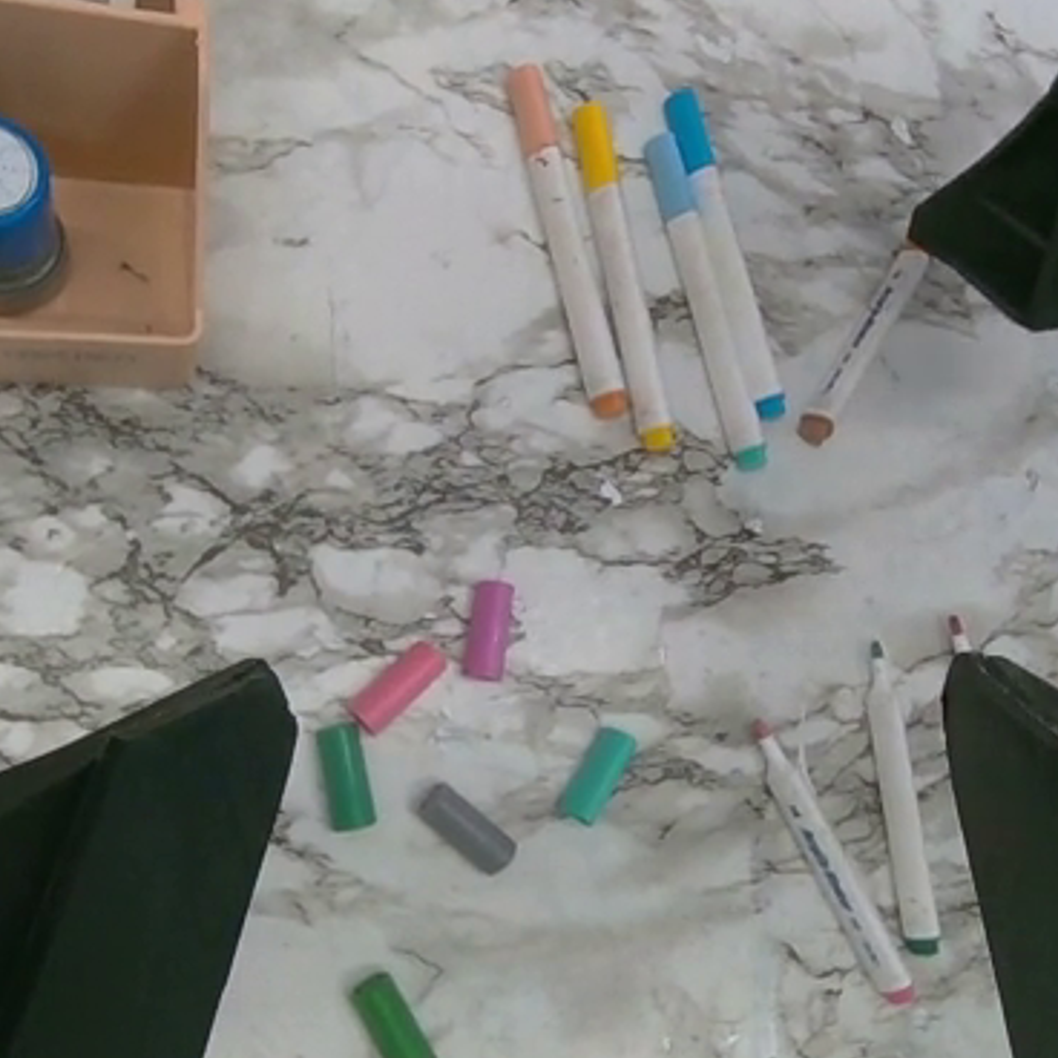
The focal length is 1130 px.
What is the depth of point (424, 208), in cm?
36.8
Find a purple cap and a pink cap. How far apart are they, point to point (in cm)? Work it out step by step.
Purple cap: at (490, 628), depth ≈ 34.8 cm
Pink cap: at (418, 668), depth ≈ 33.8 cm
Offset in the image plane ≈ 2.3 cm
Depth offset = 34.8 - 33.8 = 1.0 cm
Distance = √(offset in the image plane² + depth offset²) = √(2.3² + 1.0²) = 2.5 cm
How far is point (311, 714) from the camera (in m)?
0.330
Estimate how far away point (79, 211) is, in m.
0.322
